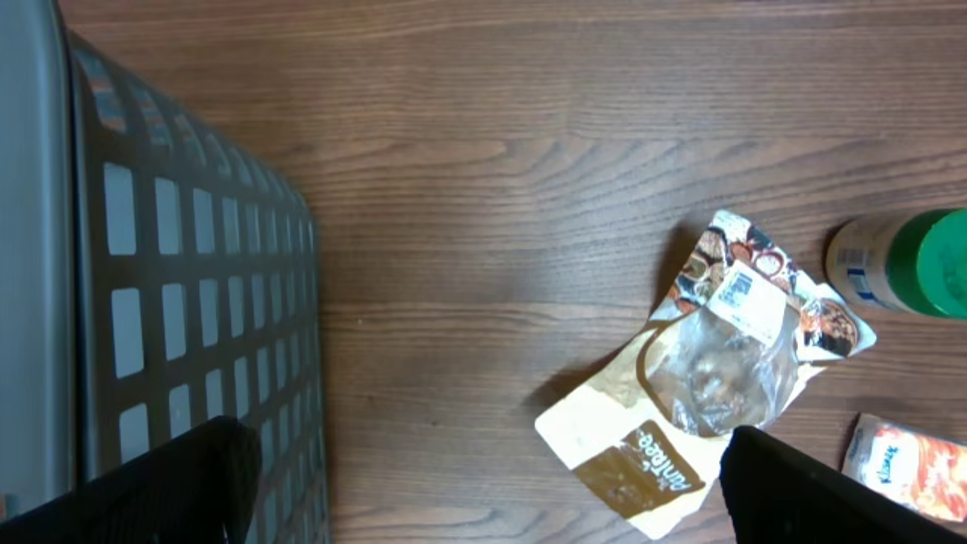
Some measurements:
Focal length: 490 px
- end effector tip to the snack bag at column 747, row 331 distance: 28.7 centimetres
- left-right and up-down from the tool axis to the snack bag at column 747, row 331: Right by 17.4 centimetres and down by 10.5 centimetres
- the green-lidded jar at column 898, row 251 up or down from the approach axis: Down
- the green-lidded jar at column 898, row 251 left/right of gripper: Right
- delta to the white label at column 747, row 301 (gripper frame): Right by 17.1 centimetres, down by 8.5 centimetres and forward by 20.9 centimetres
